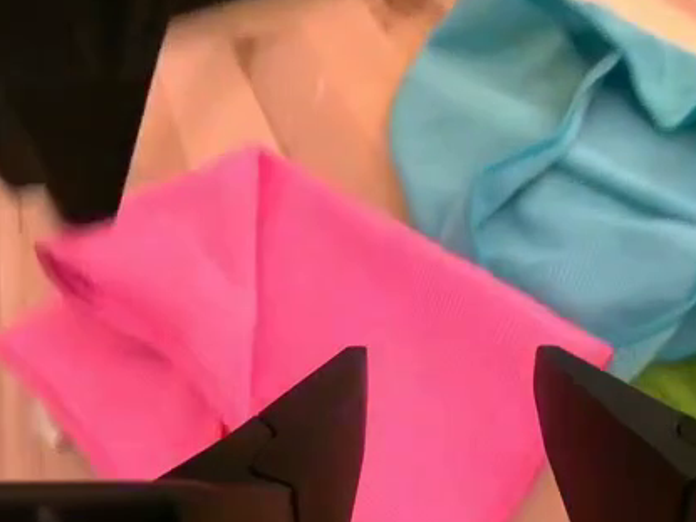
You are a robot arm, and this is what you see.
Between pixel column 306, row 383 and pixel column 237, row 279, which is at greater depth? pixel column 237, row 279
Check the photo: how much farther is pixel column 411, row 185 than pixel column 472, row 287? 5.4 cm
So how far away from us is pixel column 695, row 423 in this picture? 6.6 cm
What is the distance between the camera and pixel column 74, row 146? 12.3 cm
